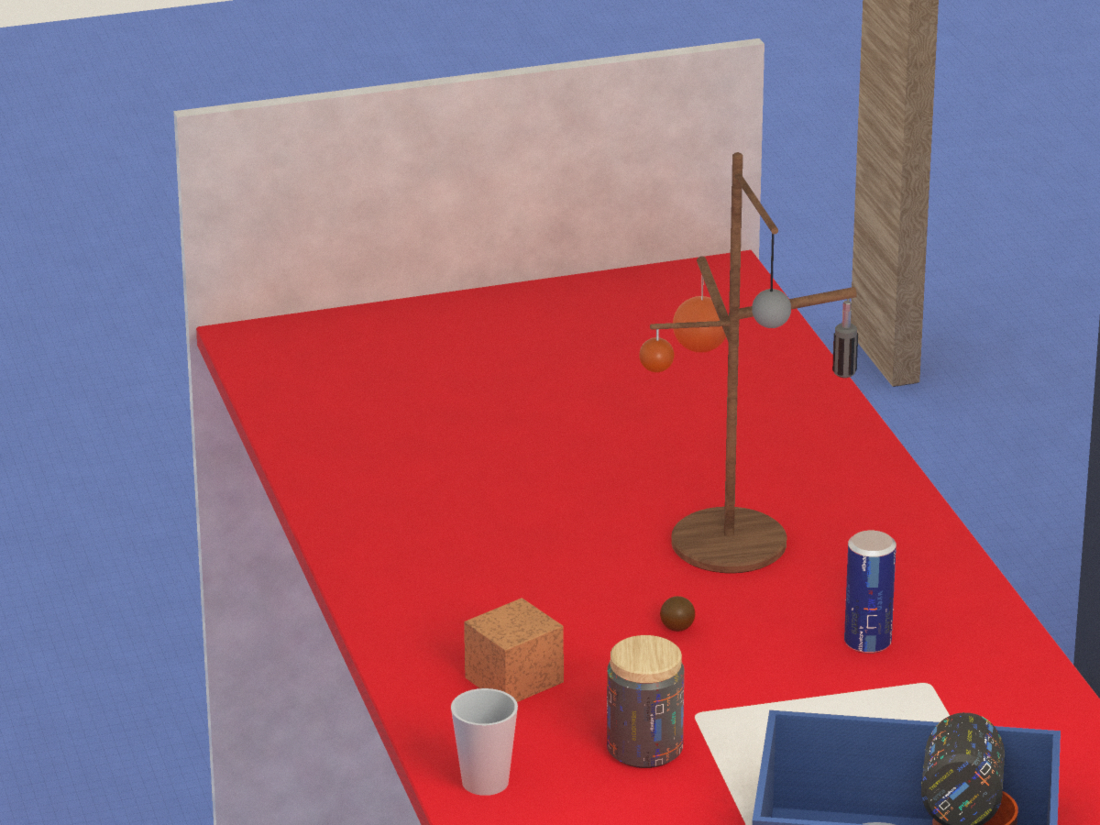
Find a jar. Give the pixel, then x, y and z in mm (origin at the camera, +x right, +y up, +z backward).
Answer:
(645, 701), at (101, -305, -4020)

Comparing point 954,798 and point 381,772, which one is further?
point 381,772

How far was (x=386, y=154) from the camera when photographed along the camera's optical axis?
492.4 cm

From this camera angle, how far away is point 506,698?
4.02 meters

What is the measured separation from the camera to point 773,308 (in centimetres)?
412.1

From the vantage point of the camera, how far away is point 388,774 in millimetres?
5384

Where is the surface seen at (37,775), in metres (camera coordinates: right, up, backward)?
(-0.764, -0.540, -5.676)

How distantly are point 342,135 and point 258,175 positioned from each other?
0.12 m

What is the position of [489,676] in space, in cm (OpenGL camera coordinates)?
(-6.7, -28.9, -418.1)

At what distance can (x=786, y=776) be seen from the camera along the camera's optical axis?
397.7cm

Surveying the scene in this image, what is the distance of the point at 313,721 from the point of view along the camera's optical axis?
530.5 cm

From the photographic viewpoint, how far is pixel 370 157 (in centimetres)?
491.9

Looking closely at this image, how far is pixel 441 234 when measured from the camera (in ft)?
16.41

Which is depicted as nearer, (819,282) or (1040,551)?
(1040,551)

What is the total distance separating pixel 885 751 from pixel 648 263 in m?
1.31

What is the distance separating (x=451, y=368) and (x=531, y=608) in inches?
27.92

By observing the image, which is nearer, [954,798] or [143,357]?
[954,798]

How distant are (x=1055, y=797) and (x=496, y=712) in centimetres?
61.0
